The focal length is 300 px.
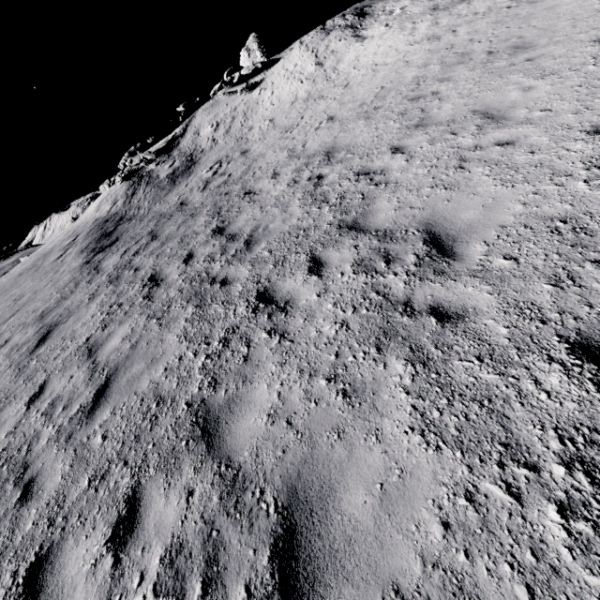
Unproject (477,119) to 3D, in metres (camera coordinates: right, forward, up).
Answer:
(3.86, 6.51, 3.92)

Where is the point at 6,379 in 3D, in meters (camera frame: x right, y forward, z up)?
(-6.54, 6.68, -1.76)

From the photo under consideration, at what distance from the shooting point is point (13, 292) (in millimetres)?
12438

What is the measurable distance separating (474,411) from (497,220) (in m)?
2.86

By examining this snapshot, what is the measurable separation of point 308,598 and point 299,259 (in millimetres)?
4480

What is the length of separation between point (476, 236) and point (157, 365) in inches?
205

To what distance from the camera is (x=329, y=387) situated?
133 inches

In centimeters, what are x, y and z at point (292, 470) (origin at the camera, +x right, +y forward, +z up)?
(-7, 288, -163)

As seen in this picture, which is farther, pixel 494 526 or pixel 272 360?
pixel 272 360

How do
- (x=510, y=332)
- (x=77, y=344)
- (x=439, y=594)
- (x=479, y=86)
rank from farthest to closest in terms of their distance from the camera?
(x=479, y=86)
(x=77, y=344)
(x=510, y=332)
(x=439, y=594)

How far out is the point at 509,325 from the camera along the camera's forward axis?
3059mm

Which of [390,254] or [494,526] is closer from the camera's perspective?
[494,526]

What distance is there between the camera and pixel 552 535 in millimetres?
1952

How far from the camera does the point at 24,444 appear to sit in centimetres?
474

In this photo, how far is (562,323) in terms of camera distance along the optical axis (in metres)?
2.86

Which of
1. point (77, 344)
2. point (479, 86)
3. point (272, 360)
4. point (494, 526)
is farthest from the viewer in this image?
point (479, 86)

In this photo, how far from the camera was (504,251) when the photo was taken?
3.75m

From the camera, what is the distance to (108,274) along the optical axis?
934cm

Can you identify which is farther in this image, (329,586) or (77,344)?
(77,344)

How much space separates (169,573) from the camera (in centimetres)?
265

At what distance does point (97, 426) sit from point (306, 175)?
755 cm

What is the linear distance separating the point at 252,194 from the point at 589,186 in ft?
25.8

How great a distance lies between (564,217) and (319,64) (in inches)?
757
